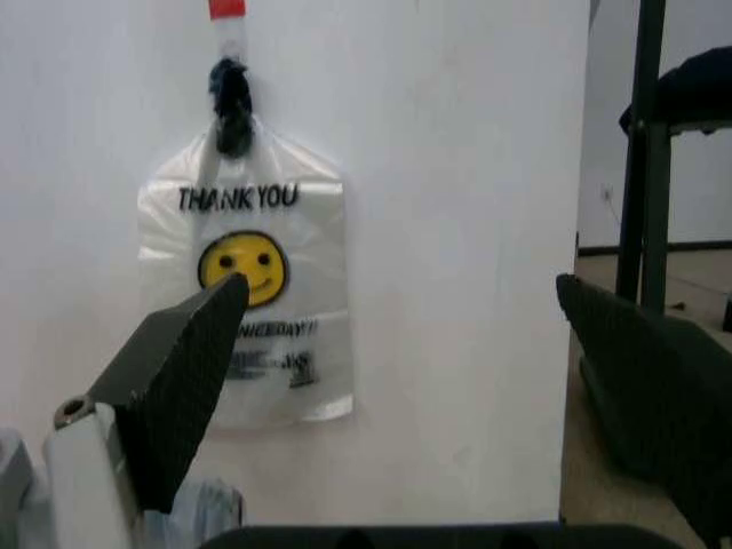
<question>I'm wondering how far the flat bag at <289, 303> is from the point at <302, 25>. Measure in centimetres.</question>
<answer>29.9</answer>
<question>So how far away from us is the flat bag at <289, 303> in this picture, in centimetres?</question>
<answer>55.6</answer>
<question>What's the camera depth reading for the point at <259, 408>, in centimetres?</question>
<answer>57.7</answer>
<question>Tell me how far into the scene the point at <302, 25> sits, measured from the camera. Measure in centimetres.</question>
<answer>52.2</answer>
